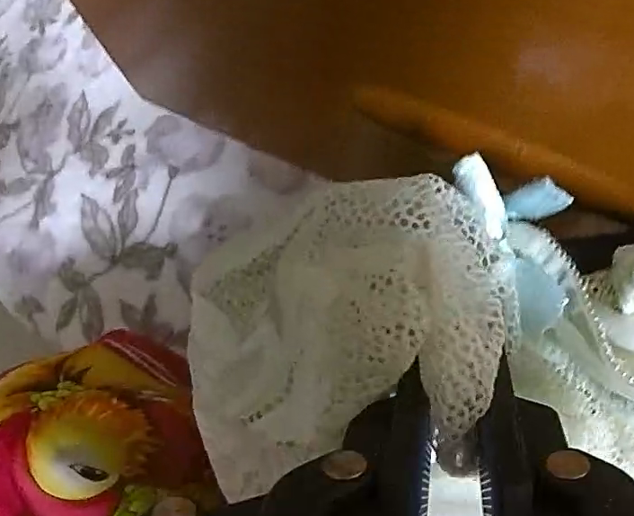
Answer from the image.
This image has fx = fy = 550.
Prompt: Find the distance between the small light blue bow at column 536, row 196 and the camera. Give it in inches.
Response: around 4.5 in

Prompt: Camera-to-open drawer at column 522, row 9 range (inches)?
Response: around 3.4 in

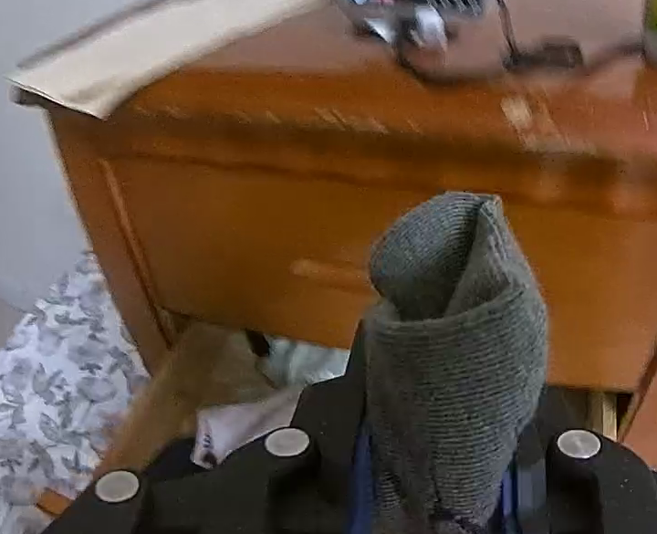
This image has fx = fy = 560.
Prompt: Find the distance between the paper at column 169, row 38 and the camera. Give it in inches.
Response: around 12.4 in

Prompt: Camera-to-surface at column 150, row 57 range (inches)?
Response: around 11.4 in

